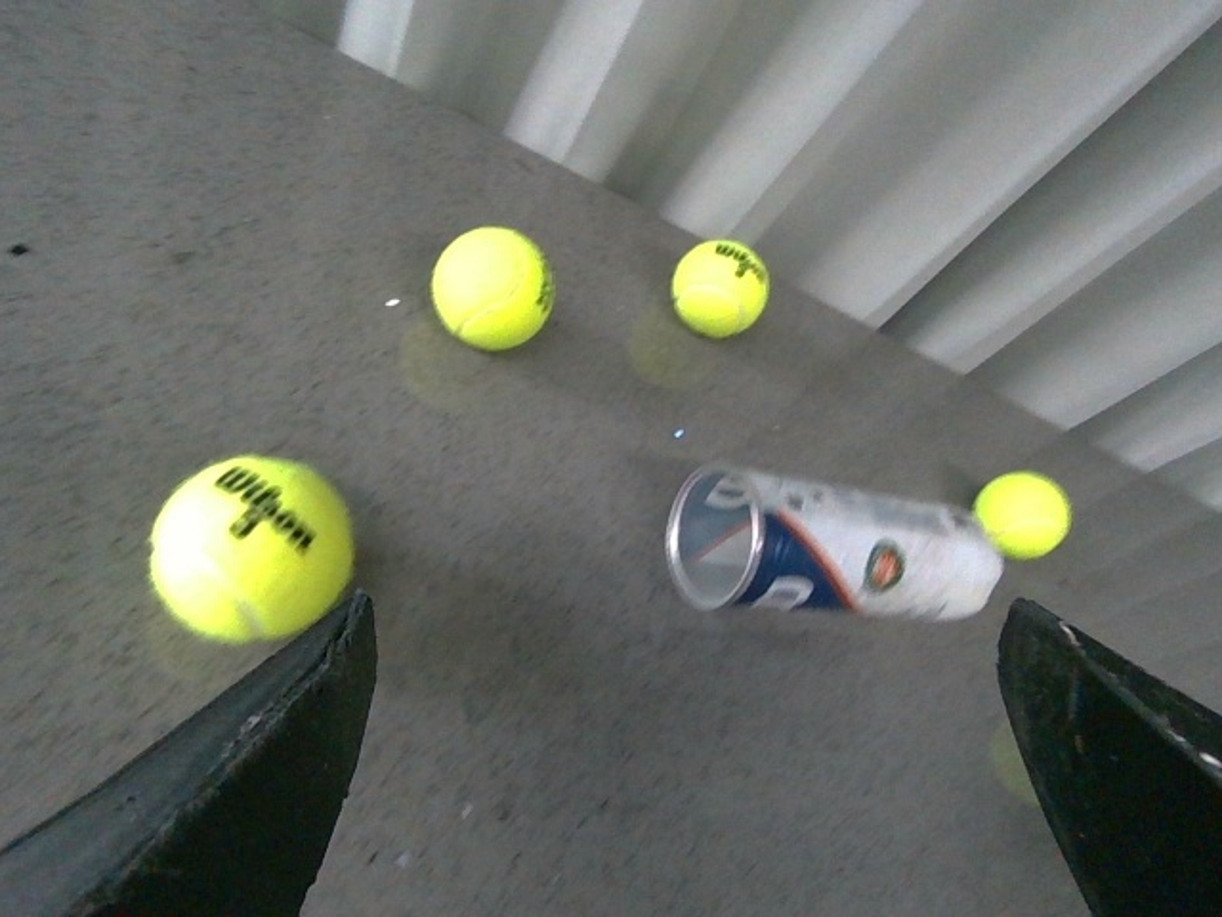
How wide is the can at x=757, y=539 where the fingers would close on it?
The real-world width of the can at x=757, y=539 is close to 0.059 m.
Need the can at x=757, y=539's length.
Lengthwise, the can at x=757, y=539 comes in at around 0.170 m.
